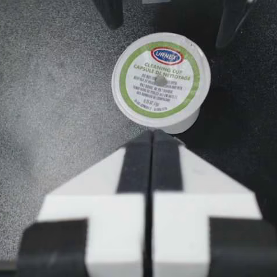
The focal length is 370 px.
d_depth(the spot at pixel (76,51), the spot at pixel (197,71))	2.3 inches.
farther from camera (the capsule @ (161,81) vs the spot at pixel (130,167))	The capsule @ (161,81).
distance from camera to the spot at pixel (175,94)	6.8 inches.
